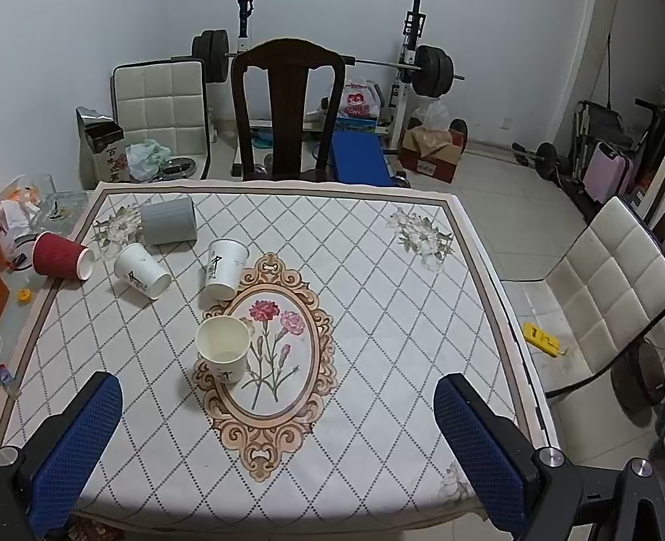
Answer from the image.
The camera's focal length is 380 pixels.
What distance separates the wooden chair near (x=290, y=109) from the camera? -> ~1.3 metres
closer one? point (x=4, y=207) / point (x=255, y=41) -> point (x=4, y=207)
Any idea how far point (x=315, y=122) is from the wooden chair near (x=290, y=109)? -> ~1.1 metres
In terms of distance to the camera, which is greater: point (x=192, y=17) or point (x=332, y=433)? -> point (x=192, y=17)
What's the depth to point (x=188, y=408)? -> ~0.5 metres
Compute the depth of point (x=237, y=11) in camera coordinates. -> ~1.9 metres
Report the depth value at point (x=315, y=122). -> ~2.4 metres
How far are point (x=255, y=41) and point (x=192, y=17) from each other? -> ~0.4 metres
